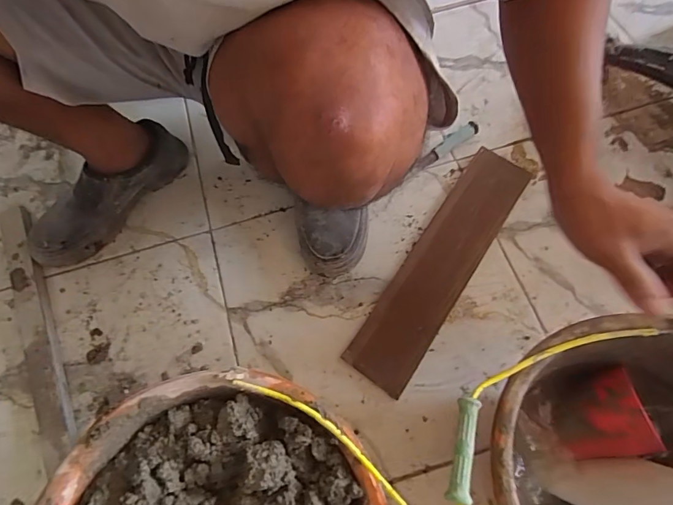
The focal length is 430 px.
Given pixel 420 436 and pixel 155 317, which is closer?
pixel 420 436

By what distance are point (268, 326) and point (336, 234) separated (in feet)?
0.52

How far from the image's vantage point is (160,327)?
1.963ft

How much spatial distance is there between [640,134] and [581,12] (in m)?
0.45

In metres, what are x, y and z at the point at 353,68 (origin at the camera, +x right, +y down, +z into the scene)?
(0.009, -0.099, 0.234)

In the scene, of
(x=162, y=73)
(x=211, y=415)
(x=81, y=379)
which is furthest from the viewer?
(x=81, y=379)

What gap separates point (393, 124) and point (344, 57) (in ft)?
0.15

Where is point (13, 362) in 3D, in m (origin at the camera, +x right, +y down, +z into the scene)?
(-0.442, 0.150, 0.593)

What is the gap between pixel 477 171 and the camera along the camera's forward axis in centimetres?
66.6

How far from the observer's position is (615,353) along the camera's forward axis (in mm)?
467

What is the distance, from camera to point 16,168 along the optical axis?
2.419ft

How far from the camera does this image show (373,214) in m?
0.66

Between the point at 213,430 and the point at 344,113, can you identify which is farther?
the point at 213,430

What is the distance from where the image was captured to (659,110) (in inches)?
28.32

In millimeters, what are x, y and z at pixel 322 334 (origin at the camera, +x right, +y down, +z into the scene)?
(-19, 111, 584)

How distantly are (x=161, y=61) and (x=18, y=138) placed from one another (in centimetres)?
44.9

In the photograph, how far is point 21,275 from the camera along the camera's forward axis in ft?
2.03

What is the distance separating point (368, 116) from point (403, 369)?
1.273ft

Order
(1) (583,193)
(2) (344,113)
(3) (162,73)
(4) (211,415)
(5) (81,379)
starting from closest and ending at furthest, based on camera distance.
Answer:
(2) (344,113) < (1) (583,193) < (4) (211,415) < (3) (162,73) < (5) (81,379)

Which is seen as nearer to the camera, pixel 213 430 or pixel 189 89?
pixel 213 430

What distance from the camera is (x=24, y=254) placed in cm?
63.8

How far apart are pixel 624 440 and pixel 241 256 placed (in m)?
0.50

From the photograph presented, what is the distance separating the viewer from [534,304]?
1.927 ft
